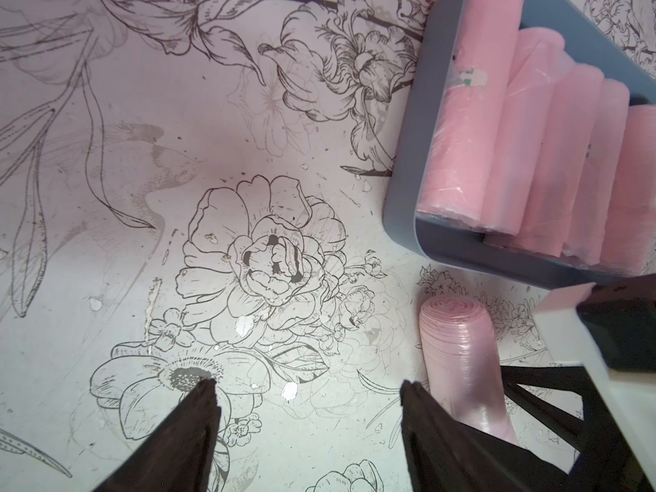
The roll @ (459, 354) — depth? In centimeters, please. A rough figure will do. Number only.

20

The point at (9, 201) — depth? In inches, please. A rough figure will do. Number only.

5

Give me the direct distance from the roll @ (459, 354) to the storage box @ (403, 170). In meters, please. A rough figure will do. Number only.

0.13

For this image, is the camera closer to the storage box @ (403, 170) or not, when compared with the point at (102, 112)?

No

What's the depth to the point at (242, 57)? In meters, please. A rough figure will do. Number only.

0.15

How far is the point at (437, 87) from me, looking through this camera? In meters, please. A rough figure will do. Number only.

0.17

